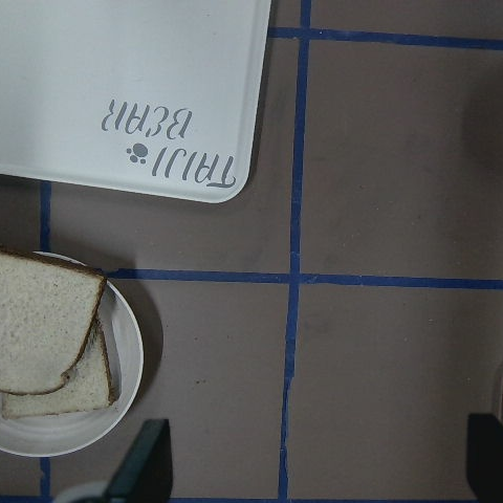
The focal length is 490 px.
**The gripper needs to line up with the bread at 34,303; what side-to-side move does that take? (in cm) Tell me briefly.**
23.0 cm left.

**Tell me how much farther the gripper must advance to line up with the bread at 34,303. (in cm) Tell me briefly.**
About 26.9 cm along the axis.

